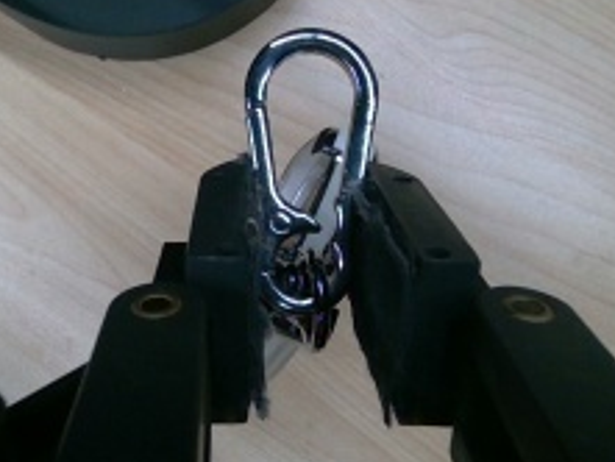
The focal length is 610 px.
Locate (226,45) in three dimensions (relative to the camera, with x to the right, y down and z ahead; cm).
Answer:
(-3.2, -7.3, 23.2)

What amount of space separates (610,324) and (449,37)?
0.129 metres

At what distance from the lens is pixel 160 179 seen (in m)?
0.229

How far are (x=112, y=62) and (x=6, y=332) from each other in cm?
11.1

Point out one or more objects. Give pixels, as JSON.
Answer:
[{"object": "silver carabiner", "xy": [310, 121]}]

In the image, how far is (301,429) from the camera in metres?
0.235

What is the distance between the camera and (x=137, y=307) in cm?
7.3

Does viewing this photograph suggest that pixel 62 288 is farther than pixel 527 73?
No

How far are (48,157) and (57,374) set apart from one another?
0.082 meters

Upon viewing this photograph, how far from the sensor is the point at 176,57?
0.229 metres

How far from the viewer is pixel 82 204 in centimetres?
22.5

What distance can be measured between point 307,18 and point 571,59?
107mm

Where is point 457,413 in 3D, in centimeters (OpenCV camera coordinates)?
(1.9, 2.4, 8.3)

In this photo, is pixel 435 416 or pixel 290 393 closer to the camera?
pixel 435 416

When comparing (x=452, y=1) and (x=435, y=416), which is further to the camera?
(x=452, y=1)

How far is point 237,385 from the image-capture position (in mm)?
82

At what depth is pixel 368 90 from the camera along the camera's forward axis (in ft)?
0.325

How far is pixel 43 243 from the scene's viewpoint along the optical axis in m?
0.223
